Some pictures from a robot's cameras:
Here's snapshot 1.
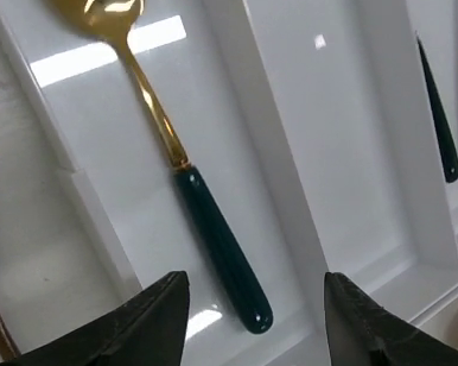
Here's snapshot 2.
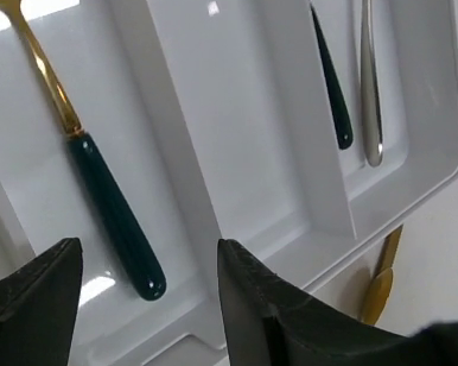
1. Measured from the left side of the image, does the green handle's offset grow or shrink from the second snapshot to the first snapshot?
grow
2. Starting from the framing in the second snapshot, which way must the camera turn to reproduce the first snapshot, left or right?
left
